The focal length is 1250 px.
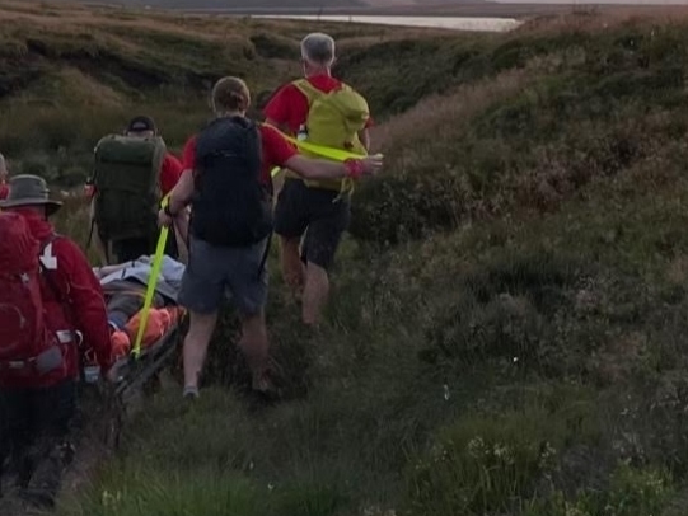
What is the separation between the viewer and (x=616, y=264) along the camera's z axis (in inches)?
313

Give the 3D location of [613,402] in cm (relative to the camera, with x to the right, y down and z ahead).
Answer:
(127, 68, 587)

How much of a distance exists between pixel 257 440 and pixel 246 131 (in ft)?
6.00

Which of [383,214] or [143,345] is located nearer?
[143,345]

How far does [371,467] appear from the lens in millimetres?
5967

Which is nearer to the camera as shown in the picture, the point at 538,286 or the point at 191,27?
the point at 538,286

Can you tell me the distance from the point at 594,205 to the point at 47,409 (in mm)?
4981

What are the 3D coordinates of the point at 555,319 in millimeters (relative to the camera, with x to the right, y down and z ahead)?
(1218, 356, 7202)

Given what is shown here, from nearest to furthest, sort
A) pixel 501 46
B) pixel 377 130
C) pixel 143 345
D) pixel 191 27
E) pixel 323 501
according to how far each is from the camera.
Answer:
pixel 323 501
pixel 143 345
pixel 377 130
pixel 501 46
pixel 191 27

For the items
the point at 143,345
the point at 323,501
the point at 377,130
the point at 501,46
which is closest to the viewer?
the point at 323,501

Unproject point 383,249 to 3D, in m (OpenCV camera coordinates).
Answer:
(0.33, -0.07, 10.60)

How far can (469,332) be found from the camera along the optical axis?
23.1ft

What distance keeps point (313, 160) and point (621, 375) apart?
2.37 metres

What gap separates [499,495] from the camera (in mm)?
4994

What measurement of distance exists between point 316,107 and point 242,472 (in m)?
3.09

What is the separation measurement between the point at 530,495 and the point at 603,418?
31.4 inches

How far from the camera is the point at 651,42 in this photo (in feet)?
45.0

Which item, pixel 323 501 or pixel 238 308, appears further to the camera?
pixel 238 308

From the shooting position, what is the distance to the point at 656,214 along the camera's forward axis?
28.9 feet

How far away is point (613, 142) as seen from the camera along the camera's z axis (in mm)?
11210

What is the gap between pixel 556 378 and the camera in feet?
21.2

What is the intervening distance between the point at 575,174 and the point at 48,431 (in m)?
5.90

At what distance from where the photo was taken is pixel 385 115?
23728mm
